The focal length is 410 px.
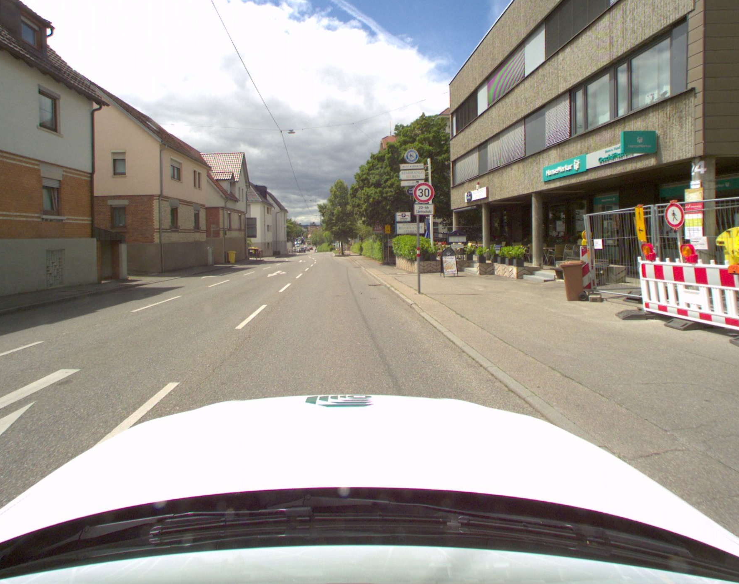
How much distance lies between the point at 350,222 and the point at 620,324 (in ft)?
169

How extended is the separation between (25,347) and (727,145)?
1353 centimetres

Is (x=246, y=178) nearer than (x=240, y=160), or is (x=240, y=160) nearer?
(x=240, y=160)

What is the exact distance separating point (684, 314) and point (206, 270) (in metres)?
23.9

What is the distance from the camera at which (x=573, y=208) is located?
2134 cm

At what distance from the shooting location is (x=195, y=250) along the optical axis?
27828 millimetres

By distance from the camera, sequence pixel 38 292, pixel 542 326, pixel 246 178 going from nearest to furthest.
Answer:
pixel 542 326 → pixel 38 292 → pixel 246 178

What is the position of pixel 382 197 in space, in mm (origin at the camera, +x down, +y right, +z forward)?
(-6396, 786, 27299)

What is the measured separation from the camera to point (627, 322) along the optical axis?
305 inches

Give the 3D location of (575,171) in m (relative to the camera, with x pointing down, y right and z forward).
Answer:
(-3.72, 6.30, 12.81)

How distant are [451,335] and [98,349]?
18.1ft

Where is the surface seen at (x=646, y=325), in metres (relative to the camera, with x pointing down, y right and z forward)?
(0.51, 4.63, 7.44)

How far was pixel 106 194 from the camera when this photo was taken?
2144cm

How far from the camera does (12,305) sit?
10083 mm

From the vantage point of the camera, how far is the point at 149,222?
21578 mm

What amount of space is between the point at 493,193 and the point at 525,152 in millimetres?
3231

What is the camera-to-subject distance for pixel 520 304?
32.0ft

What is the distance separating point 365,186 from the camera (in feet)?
93.7

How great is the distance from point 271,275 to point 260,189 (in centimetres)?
4549

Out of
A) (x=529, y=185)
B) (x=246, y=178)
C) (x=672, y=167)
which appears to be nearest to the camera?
(x=672, y=167)

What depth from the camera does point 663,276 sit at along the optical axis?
7577 millimetres

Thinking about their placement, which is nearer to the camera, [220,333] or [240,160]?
[220,333]

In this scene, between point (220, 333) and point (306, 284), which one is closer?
point (220, 333)
